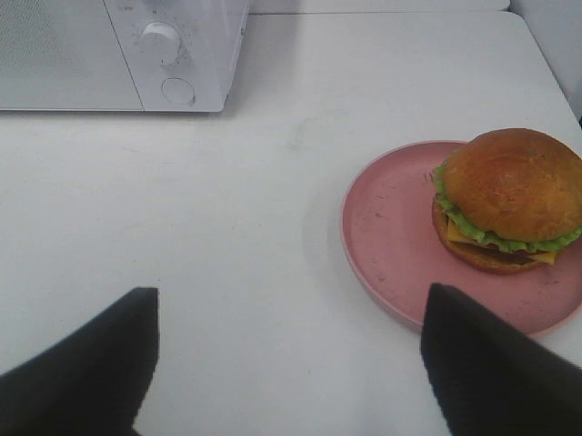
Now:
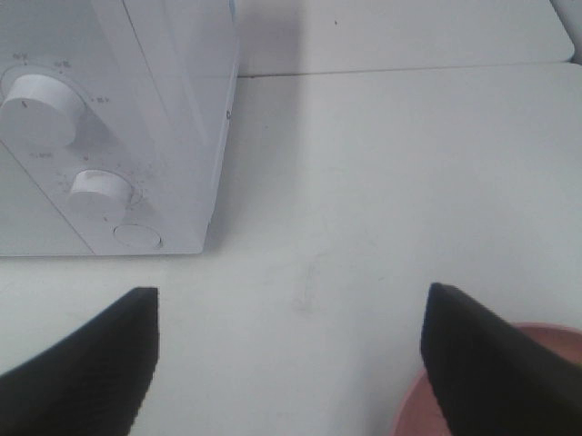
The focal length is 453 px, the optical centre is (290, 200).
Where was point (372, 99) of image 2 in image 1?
[353, 30]
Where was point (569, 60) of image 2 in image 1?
[506, 9]
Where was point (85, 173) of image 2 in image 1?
[152, 24]
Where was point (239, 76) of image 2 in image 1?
[251, 14]
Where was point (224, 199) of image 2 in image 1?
[237, 88]
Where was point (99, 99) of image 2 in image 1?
out of view
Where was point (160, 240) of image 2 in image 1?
[194, 96]
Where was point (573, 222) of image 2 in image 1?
[491, 104]
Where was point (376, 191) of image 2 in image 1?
[351, 85]
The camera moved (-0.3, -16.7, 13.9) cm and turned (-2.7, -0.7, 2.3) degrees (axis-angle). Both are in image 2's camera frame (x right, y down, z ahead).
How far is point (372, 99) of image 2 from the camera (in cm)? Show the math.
Same point in image 1: (353, 30)
Lens distortion: small
With the camera's turn undone = (353, 30) rotated by (2.7, 0.7, -2.3) degrees = (352, 2)
Shift in y = 2 − 99 = -97 px
Pixels from centre = 2 − 200 = -198 px
Depth = (focal length × move down − pixels from centre × move ahead) / shift = (453 × (-16.7) − (-198) × 13.9) / (-97) = (-7565.1 − (-2752.2)) / (-97) = -4812.9 / (-97) = 49.6 cm
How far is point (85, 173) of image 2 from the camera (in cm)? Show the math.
Same point in image 1: (152, 24)
Lens distortion: small
With the camera's turn undone = (152, 24) rotated by (2.7, 0.7, -2.3) degrees = (148, 5)
Shift in y = 5 − 173 = -168 px
Pixels from centre = 5 − 200 = -195 px
Depth = (focal length × move down − pixels from centre × move ahead) / shift = (453 × (-16.7) − (-195) × 13.9) / (-168) = (-7565.1 − (-2710.5)) / (-168) = -4854.6 / (-168) = 28.9 cm
